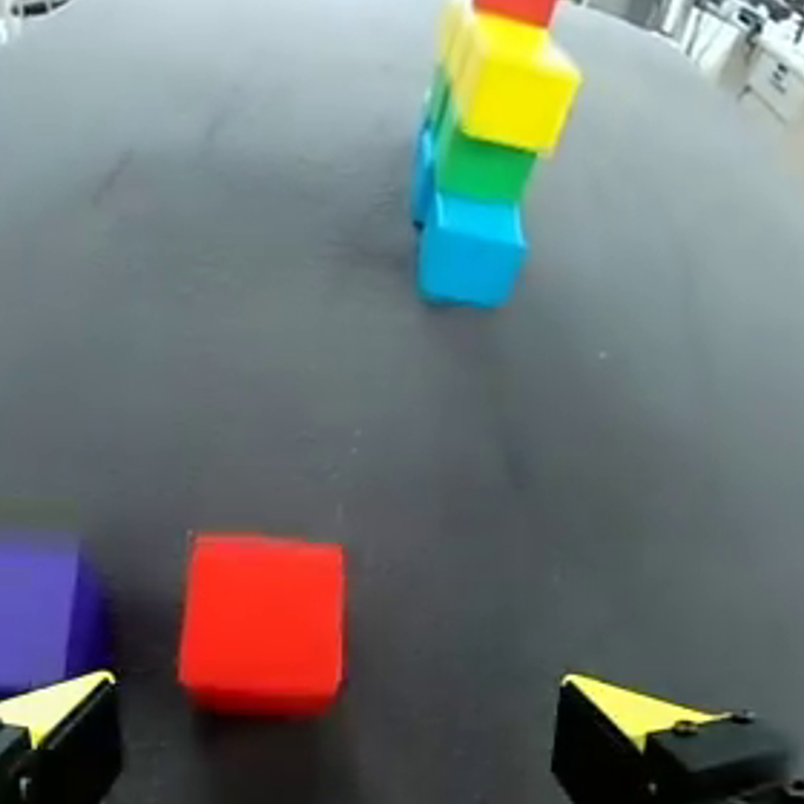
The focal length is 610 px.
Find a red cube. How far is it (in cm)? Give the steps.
Position in the image: (265, 595)
Edge pixels: (185, 620), (342, 631)
Size in the image = sqrt((342 - 185)^2 + (631 - 620)^2) = 157 px
Physical size ≈ 3.1 cm
Distance = focal length * physical size / size in the image = 610 * 3.1 / 157 = 12.0 cm
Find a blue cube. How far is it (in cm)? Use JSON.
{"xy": [469, 262], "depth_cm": 19.6}
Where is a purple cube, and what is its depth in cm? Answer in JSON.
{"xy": [24, 595], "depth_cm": 10.9}
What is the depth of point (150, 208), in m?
0.222
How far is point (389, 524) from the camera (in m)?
0.161
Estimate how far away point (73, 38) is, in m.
0.336
